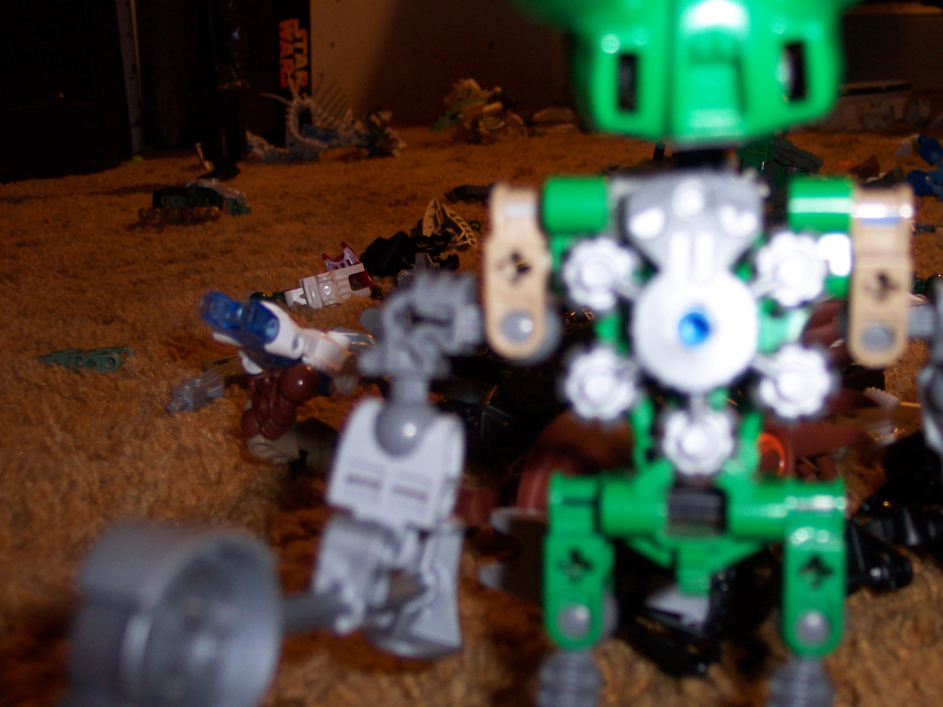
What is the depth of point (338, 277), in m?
0.583
